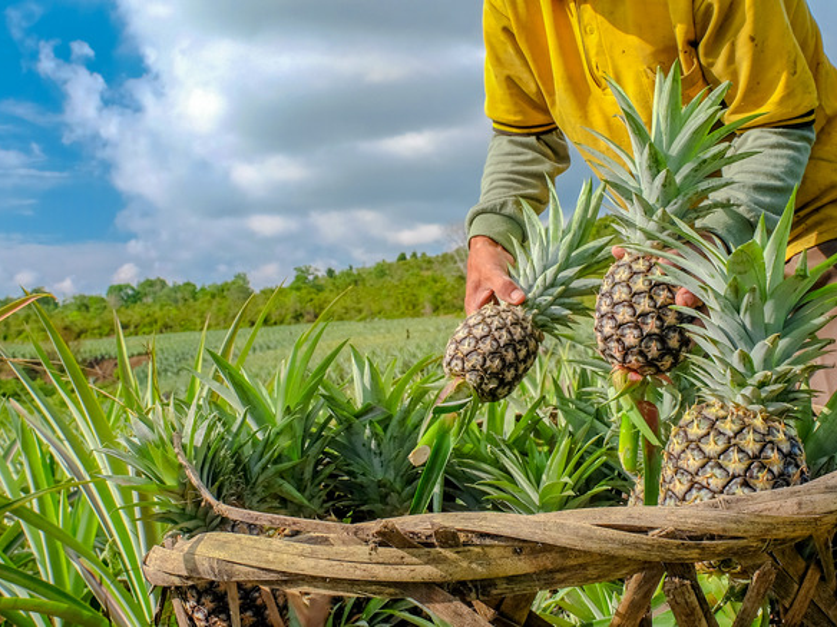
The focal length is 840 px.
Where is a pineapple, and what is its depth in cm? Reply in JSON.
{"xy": [654, 208], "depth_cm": 94.5}
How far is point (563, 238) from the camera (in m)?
1.12
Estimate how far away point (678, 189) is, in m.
0.94
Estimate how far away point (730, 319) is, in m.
0.84
